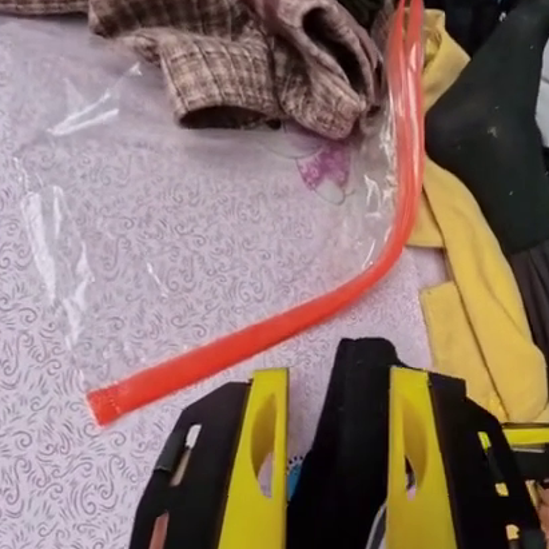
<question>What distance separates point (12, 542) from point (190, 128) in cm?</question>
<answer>Going straight from point (12, 542) to point (190, 128) covers 23.5 cm.</answer>
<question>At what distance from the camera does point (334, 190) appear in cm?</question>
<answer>The depth at point (334, 190) is 29.2 cm.</answer>
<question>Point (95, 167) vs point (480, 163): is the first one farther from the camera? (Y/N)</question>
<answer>N.</answer>
